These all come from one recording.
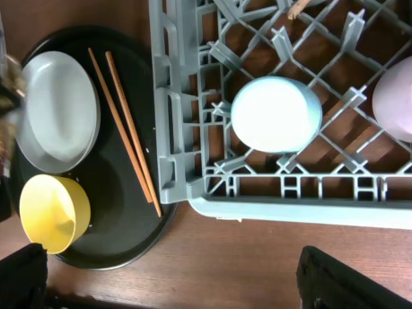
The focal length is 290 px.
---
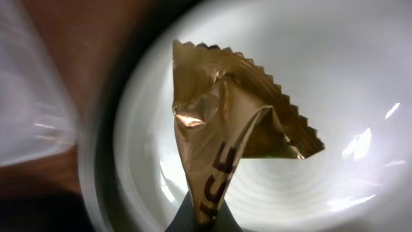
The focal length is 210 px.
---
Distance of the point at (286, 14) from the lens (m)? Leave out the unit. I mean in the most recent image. 0.091
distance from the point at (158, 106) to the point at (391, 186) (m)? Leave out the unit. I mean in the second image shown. 0.141
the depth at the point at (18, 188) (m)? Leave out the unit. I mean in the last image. 0.163
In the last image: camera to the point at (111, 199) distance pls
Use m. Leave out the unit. 0.156
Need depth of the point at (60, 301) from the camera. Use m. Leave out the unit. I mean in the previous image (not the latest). 0.477
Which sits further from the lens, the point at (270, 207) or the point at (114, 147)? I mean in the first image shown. point at (114, 147)
